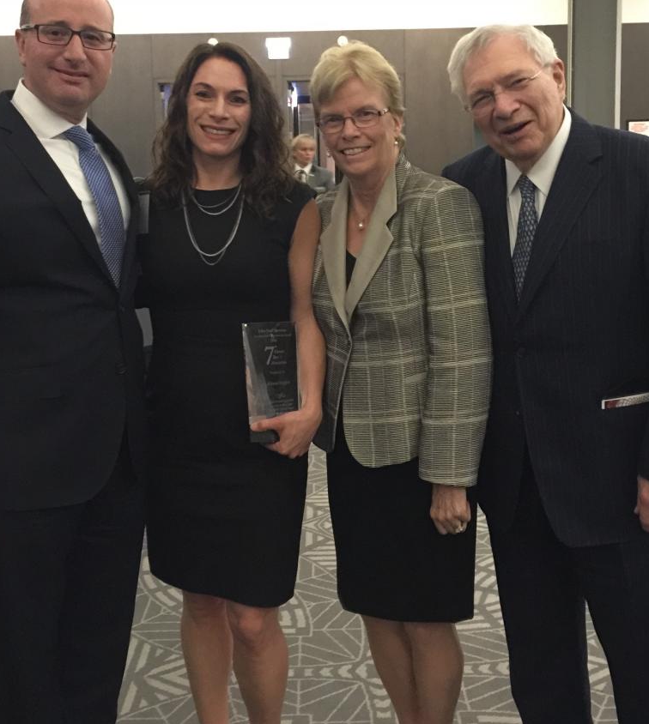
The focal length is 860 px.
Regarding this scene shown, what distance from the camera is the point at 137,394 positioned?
1933 millimetres

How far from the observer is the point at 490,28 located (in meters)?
1.73

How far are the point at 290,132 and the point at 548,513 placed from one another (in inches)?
41.2

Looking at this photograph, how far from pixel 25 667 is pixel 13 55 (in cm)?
858

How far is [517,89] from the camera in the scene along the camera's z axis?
170cm

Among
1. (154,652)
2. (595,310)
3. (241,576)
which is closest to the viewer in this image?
(595,310)

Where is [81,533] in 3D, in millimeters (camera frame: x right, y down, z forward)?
(-547, 388, 1948)

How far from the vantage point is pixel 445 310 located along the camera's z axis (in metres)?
1.77

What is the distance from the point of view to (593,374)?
169 centimetres

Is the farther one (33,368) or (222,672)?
(222,672)

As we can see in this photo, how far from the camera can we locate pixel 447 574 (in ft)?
6.31

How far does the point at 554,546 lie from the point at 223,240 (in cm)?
99

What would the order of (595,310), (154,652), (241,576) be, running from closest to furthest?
(595,310) < (241,576) < (154,652)

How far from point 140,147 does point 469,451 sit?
8.10 metres

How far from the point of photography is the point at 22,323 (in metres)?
1.73

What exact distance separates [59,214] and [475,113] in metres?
0.89

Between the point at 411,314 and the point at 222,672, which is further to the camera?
the point at 222,672

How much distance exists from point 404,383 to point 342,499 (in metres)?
0.34

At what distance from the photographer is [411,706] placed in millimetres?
2088

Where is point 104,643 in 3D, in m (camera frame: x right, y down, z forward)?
(-0.52, 0.66, 2.04)

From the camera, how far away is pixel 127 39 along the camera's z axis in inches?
347

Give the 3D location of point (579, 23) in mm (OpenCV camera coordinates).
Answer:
(2822, -3741, 9372)

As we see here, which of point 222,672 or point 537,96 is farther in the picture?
point 222,672
